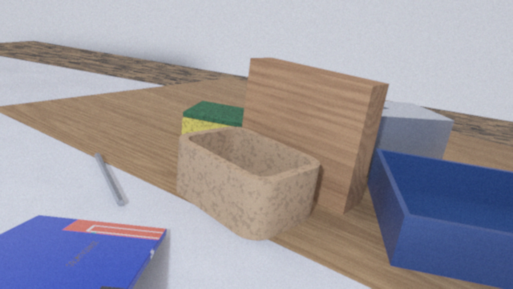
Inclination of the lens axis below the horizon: 19 degrees
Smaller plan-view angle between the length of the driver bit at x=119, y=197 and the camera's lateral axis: 59 degrees
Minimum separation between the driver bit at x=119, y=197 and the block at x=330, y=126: 11cm
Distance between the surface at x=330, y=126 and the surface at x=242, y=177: 8cm
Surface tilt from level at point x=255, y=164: 90 degrees
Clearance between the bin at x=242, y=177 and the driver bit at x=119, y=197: 4cm
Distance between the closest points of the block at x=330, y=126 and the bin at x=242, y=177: 1cm
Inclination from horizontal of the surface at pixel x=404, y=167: 90 degrees
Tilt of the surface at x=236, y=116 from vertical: 90 degrees
